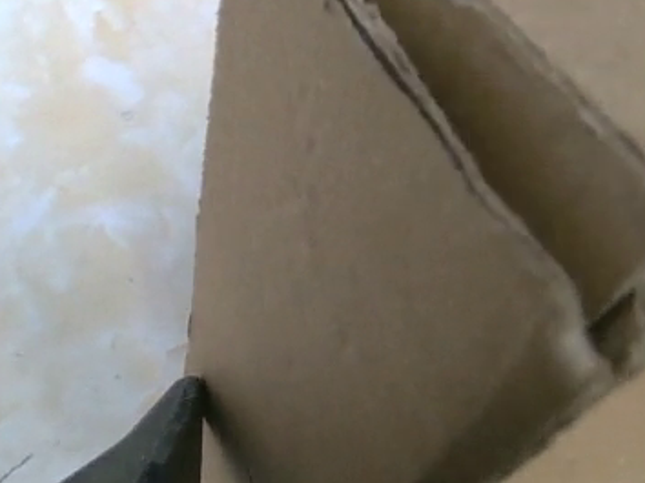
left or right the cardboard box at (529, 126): right
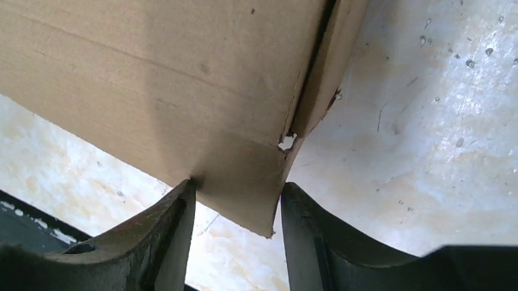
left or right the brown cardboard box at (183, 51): left
